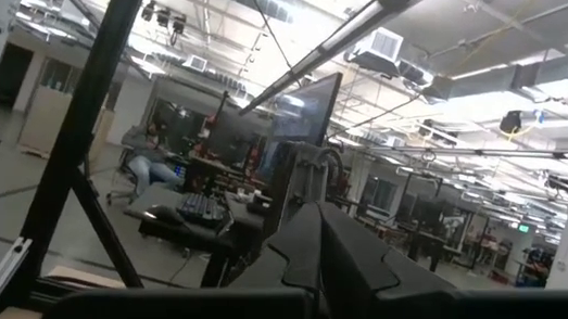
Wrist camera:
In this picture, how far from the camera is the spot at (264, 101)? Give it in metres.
About 4.42 m.
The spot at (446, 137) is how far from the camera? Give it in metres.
About 4.93 m.
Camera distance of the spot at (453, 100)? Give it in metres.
About 4.32 m.
